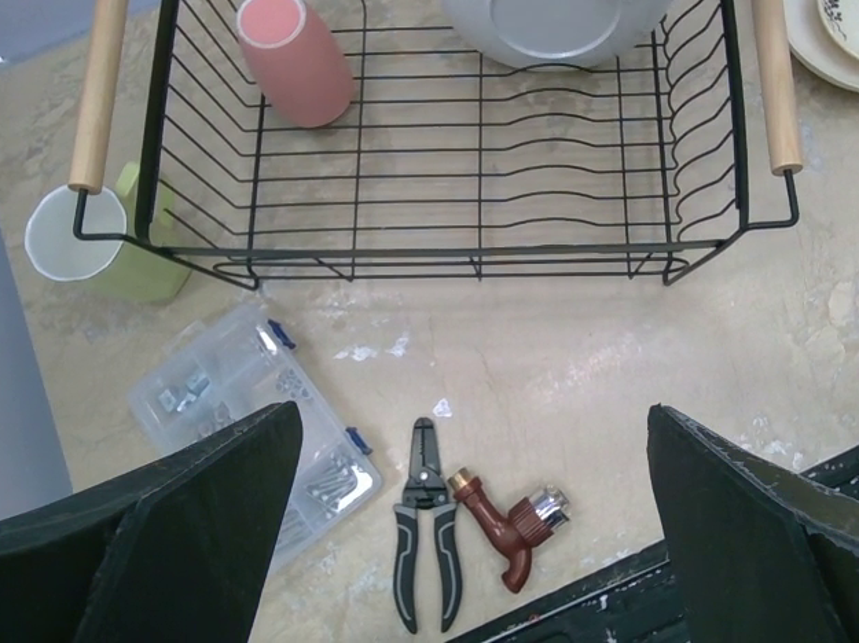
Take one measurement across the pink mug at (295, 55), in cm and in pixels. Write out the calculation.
Actual size ≈ 7.5 cm
Edge pixels: (256, 79), (331, 34)
Apparent size = sqrt((331 - 256)^2 + (79 - 34)^2) = 87 px
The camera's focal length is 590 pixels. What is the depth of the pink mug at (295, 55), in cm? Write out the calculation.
Distance = focal length * actual size / apparent size = 590 * 7.5 / 87 = 50.9 cm
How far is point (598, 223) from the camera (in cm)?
55.8
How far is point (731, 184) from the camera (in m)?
0.565
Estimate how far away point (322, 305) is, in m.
0.557
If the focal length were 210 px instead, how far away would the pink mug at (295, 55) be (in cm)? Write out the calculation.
Distance = focal length * actual size / apparent size = 210 * 7.5 / 87 = 18.1 cm
